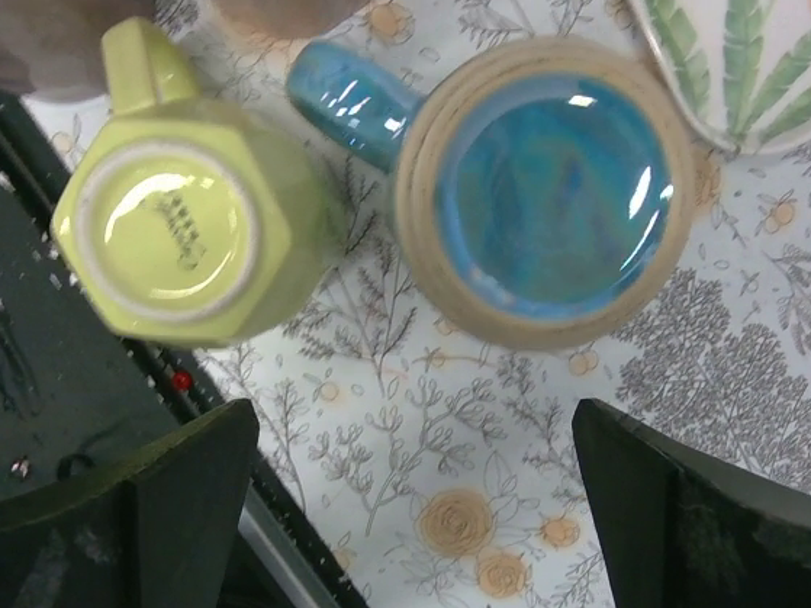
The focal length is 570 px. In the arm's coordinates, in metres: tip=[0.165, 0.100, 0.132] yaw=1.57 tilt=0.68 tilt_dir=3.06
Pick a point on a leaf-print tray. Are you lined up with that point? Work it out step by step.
Leaf-print tray: at (768, 66)
Where the gripper would land if lowered straight down: (398, 331)
Offset right in the picture ≈ 0.167 m
Offset up in the picture ≈ 0.119 m
Picture right, in the arm's axes = (cos(yaw), sin(yaw)) = (cos(1.57), sin(1.57)) = (0.001, 1.000)
Picture up, in the arm's axes = (-sin(yaw), cos(yaw)) = (-1.000, 0.001)
Move = offset right · picture right + offset up · picture up = 0.167 · (0.001, 1.000) + 0.119 · (-1.000, 0.001) = (-0.119, 0.167) m
New position = tip + move = (0.165, 0.100) + (-0.119, 0.167) = (0.046, 0.267) m
Distance to move = √((-0.119)² + 0.167²) = 0.205 m
Lined up (within 0.02 m)? 0.205 ≥ 0.02, so no
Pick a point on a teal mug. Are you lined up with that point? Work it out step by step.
Teal mug: at (538, 171)
Where the gripper would land if lowered straight down: (398, 331)
Offset right in the picture ≈ 0.035 m
Offset up in the picture ≈ 0.063 m
Picture right, in the arm's axes = (cos(yaw), sin(yaw)) = (cos(1.57), sin(1.57)) = (0.001, 1.000)
Picture up, in the arm's axes = (-sin(yaw), cos(yaw)) = (-1.000, 0.001)
Move = offset right · picture right + offset up · picture up = 0.035 · (0.001, 1.000) + 0.063 · (-1.000, 0.001) = (-0.063, 0.035) m
New position = tip + move = (0.165, 0.100) + (-0.063, 0.035) = (0.102, 0.135) m
Distance to move = √((-0.063)² + 0.035²) = 0.072 m
Lined up (within 0.02 m)? 0.072 ≥ 0.02, so no
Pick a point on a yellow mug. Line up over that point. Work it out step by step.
Yellow mug: at (200, 227)
Where the gripper would land if lowered straight down: (398, 331)
Offset right in the picture ≈ -0.054 m
Offset up in the picture ≈ 0.050 m
Picture right, in the arm's axes = (cos(yaw), sin(yaw)) = (cos(1.57), sin(1.57)) = (0.001, 1.000)
Picture up, in the arm's axes = (-sin(yaw), cos(yaw)) = (-1.000, 0.001)
Move = offset right · picture right + offset up · picture up = -0.054 · (0.001, 1.000) + 0.050 · (-1.000, 0.001) = (-0.050, -0.054) m
New position = tip + move = (0.165, 0.100) + (-0.050, -0.054) = (0.115, 0.046) m
Distance to move = √((-0.050)² + (-0.054)²) = 0.074 m
Lined up before moving (within 0.02 m)? 0.074 ≥ 0.02, so no
